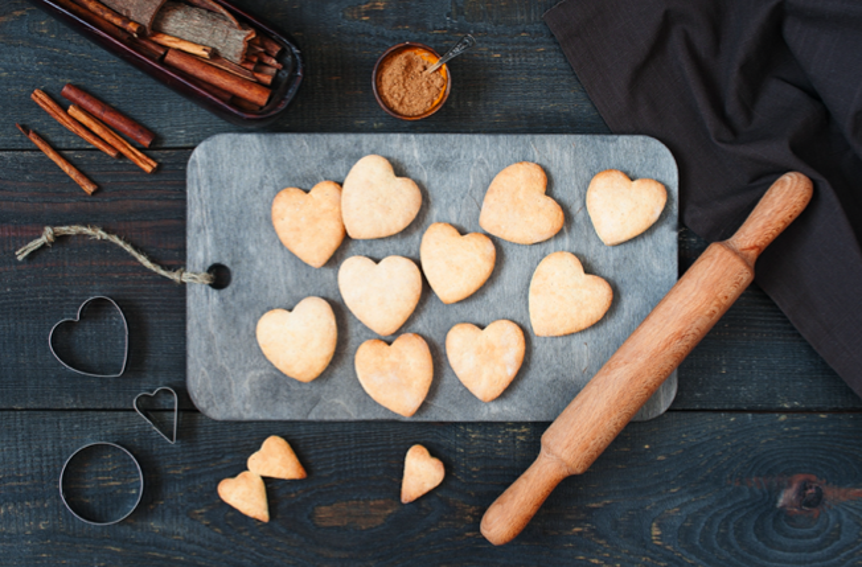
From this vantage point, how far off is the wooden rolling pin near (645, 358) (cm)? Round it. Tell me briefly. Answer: The wooden rolling pin near (645, 358) sits 51 centimeters from the camera.
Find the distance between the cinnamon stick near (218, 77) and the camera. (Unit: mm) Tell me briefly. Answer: In camera coordinates, the cinnamon stick near (218, 77) has a depth of 535 millimeters.
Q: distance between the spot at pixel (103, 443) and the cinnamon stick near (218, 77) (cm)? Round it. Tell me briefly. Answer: The distance from the spot at pixel (103, 443) to the cinnamon stick near (218, 77) is 31 centimeters.
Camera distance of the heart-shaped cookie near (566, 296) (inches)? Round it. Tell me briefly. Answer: The distance from the camera to the heart-shaped cookie near (566, 296) is 22 inches.
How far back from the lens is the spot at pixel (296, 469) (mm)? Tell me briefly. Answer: From the viewpoint of this photo, the spot at pixel (296, 469) is 576 millimeters away.
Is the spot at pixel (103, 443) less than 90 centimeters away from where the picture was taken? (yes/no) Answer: Yes
